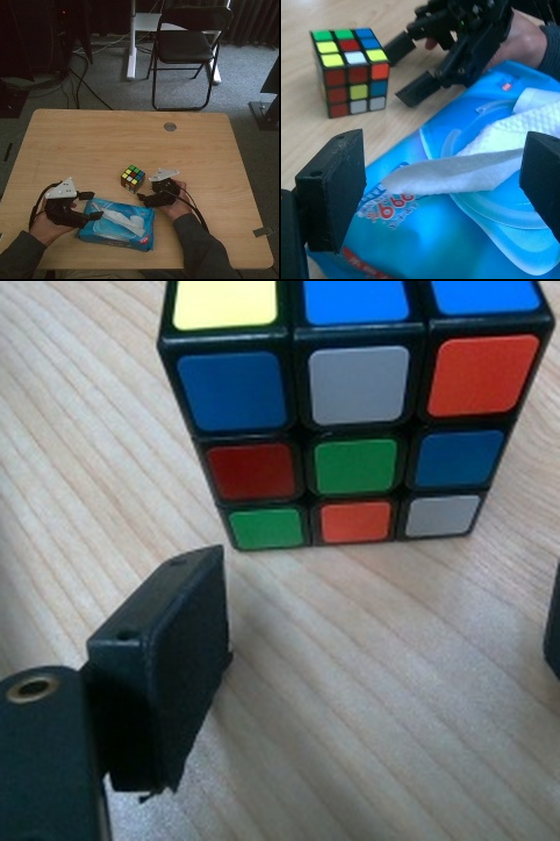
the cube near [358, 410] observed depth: 7.9cm.
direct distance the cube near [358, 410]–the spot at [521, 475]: 6.3cm.
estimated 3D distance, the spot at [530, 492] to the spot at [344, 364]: 7.0cm.
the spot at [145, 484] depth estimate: 13.2cm.
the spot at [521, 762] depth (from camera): 8.9cm.
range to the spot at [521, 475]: 12.0cm.
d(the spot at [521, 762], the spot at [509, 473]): 6.9cm.
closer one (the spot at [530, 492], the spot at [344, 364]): The spot at [344, 364].
